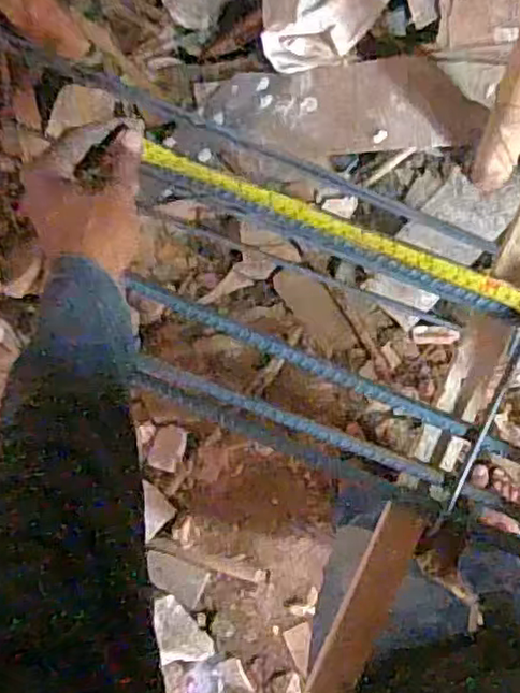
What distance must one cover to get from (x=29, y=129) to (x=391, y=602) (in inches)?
55.48

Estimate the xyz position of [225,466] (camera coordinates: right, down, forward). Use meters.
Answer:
(-0.066, 0.253, 1.444)

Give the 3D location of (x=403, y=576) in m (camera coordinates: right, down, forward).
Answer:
(0.108, 0.173, 0.503)

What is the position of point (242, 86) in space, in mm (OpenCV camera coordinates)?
(-26, -513, 1487)

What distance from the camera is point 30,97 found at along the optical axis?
160.8 cm

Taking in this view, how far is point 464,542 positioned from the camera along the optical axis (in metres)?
0.50

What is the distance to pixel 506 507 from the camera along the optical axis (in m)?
0.50

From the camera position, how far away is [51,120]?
1.59 metres

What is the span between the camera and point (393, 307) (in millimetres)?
536

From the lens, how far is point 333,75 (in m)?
1.39

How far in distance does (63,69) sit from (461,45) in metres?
0.82

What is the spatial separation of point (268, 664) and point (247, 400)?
98.5 cm

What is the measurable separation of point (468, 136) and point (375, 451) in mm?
1008

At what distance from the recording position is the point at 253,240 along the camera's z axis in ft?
1.75

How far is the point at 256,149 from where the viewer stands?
1476mm

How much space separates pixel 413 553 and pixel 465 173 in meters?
1.03

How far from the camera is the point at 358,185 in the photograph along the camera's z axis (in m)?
1.41

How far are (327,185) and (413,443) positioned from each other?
3.226ft
